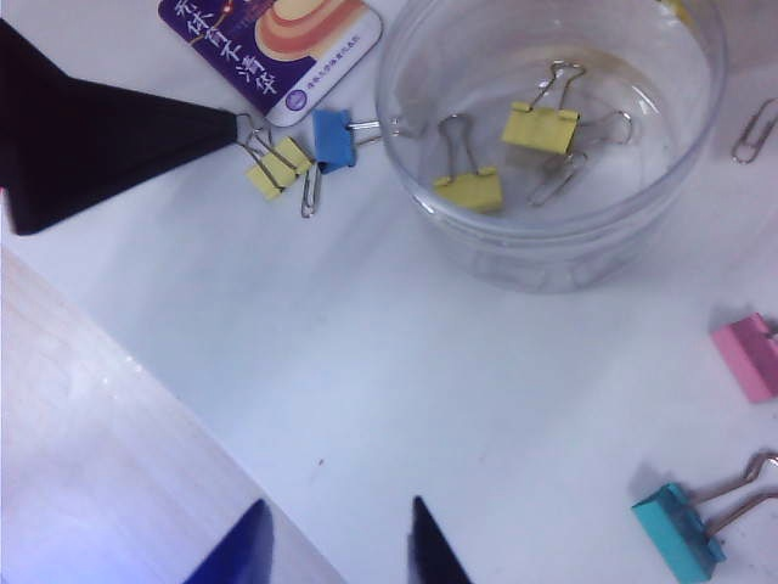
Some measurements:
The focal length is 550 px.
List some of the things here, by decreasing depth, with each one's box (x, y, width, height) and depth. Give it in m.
1. purple card: [159, 0, 223, 127], 0.258 m
2. yellow binder clip: [242, 130, 70, 70], 0.247 m
3. silver paper clip: [301, 163, 21, 56], 0.242 m
4. blue binder clip: [312, 111, 68, 64], 0.237 m
5. clear plastic container: [377, 0, 350, 292], 0.212 m
6. yellow binder clip: [502, 61, 84, 94], 0.211 m
7. yellow binder clip: [434, 113, 69, 100], 0.211 m
8. silver paper clip: [732, 97, 46, 67], 0.202 m
9. pink binder clip: [712, 314, 66, 89], 0.179 m
10. blue binder clip: [632, 453, 146, 131], 0.165 m

